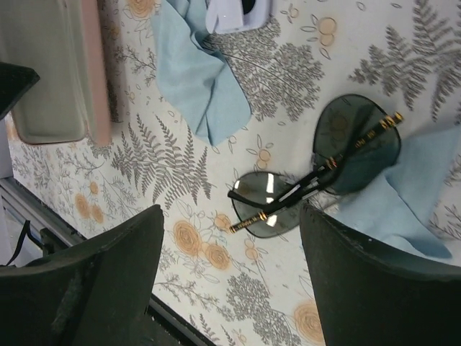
Prompt: hmm, the creased blue cloth located at (391, 210)... left of my hand or right?
A. right
B. left
Response: A

Prompt: Ignoring left-right and up-down, how far ahead of the fingers along the tool axis is the creased blue cloth located at (391, 210)? A rough figure will do.
Response: 12mm.

Prompt: State the distance between the gripper fingertips and the light blue cloth located at (196, 79).
A. 15mm
B. 62mm
C. 124mm
D. 31mm
Response: C

